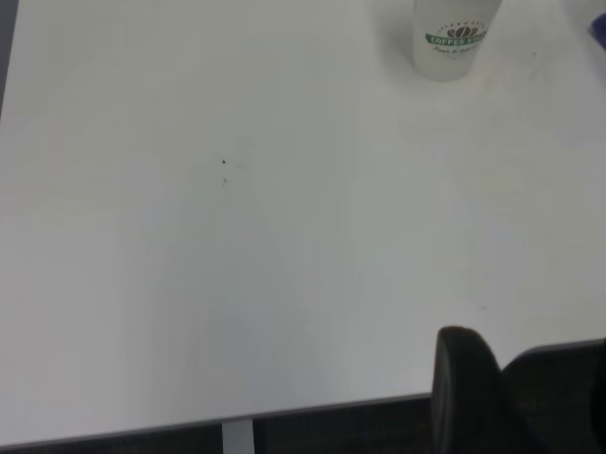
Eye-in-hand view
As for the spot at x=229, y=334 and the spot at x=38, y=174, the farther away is the spot at x=38, y=174.
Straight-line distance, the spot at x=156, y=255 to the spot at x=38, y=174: 15 cm.
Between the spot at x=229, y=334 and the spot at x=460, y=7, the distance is 33 cm.
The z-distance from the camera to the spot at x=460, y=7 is 50 cm.
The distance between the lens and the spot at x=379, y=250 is 52 cm.
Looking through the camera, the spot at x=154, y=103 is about 60 cm away.
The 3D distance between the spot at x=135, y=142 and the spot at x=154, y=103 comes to 5 cm.
